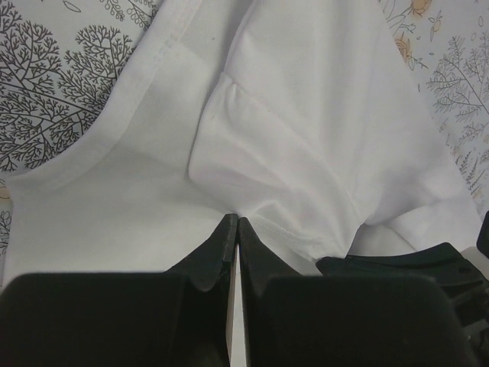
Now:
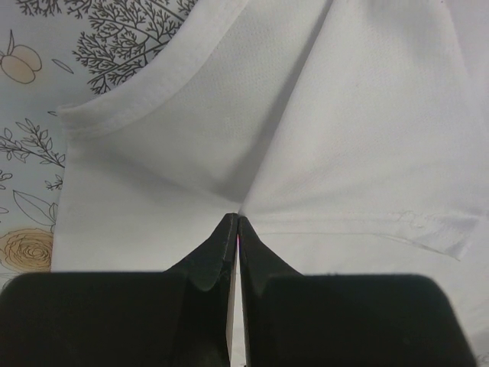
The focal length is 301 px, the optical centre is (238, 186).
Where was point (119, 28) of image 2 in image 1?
[15, 117]
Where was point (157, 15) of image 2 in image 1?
[46, 103]
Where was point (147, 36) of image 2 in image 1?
[41, 119]
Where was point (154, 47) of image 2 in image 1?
[49, 126]
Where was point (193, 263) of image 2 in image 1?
on the gripper
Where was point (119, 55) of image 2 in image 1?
[19, 137]
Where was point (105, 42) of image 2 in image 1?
[4, 129]
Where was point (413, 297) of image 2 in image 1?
on the gripper
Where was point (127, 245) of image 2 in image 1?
hidden
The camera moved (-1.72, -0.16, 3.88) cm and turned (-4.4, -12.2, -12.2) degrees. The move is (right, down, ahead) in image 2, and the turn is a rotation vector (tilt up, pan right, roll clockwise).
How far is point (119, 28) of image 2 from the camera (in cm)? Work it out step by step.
Same point in image 1: (15, 117)
Lens distortion: small
Without the rotation = (15, 117) rotated by (4.4, 12.2, 12.2) degrees = (117, 66)
Parallax in y = 66 - 28 = 38 px
Pixels from centre = 66 - 186 = -120 px
Depth = (focal length * move down - pixels from centre * move ahead) / parallax = (301 * (-0.16) - (-120) * 3.88) / 38 = (-48.16 - (-465.6)) / 38 = 417.44 / 38 = 11.0 cm
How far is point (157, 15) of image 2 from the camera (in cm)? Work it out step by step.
Same point in image 1: (46, 103)
Lens distortion: small
Without the rotation = (46, 103) rotated by (4.4, 12.2, 12.2) degrees = (144, 57)
Parallax in y = 57 - 15 = 42 px
Pixels from centre = 57 - 186 = -129 px
Depth = (focal length * move down - pixels from centre * move ahead) / parallax = (301 * (-0.16) - (-129) * 3.88) / 42 = (-48.16 - (-500.52)) / 42 = 452.36 / 42 = 10.8 cm
